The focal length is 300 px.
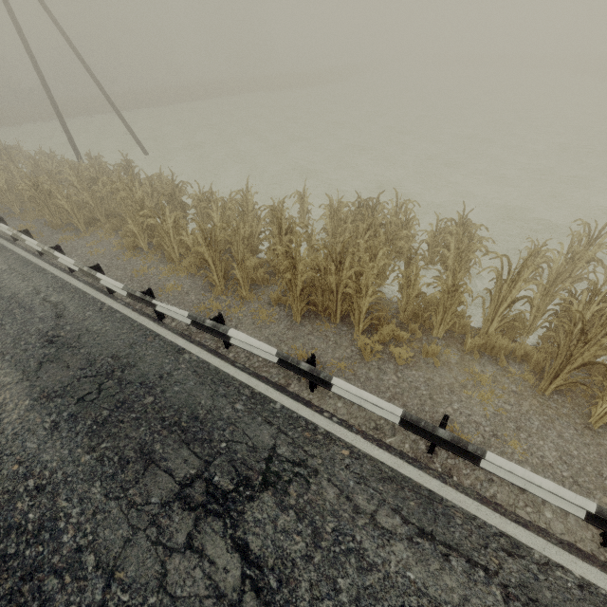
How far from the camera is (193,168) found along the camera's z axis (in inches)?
720

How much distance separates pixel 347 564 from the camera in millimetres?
3377

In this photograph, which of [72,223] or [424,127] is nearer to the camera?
[72,223]

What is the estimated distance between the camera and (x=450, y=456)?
4.38m

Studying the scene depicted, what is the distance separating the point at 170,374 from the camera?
557cm

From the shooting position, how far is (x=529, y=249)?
7.36 meters

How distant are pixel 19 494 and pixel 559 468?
24.2 feet

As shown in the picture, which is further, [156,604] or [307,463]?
[307,463]

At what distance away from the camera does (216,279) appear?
749 cm

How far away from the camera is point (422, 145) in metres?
19.7

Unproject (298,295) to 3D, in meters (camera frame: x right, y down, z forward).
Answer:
(-0.11, -0.17, 6.21)

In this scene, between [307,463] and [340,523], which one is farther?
[307,463]

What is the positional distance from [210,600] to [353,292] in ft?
15.1

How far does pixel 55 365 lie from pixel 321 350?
5.11 metres

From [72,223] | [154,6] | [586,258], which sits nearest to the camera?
[586,258]

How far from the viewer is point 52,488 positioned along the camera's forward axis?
4.11 m

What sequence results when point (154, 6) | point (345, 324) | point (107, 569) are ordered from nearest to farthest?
point (107, 569) < point (345, 324) < point (154, 6)

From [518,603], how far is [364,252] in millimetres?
5355

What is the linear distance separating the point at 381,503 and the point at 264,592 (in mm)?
1630

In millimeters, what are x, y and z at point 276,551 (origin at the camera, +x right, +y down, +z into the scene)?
(-311, 2851, 3488)

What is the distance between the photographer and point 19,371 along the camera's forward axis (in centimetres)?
573
